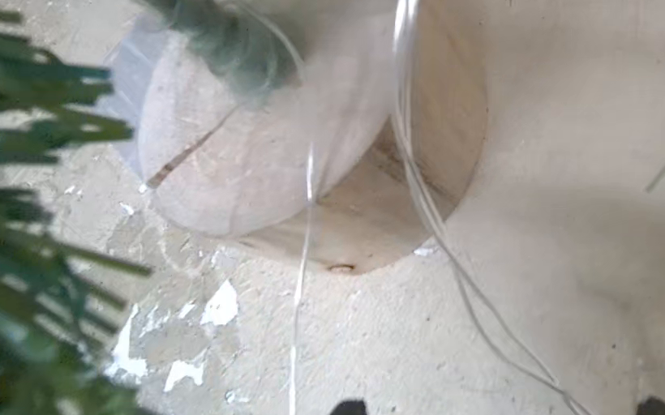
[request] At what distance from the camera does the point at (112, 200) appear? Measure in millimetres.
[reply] Its depth is about 270 mm.
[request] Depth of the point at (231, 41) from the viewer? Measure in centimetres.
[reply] The depth is 14.1 cm.
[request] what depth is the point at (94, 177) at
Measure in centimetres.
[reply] Its depth is about 28.1 cm.
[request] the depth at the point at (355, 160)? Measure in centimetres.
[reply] Close to 13.4 cm.
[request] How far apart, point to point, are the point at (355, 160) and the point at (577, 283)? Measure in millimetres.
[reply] Just about 68 mm.
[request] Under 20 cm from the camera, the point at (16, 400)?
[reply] yes
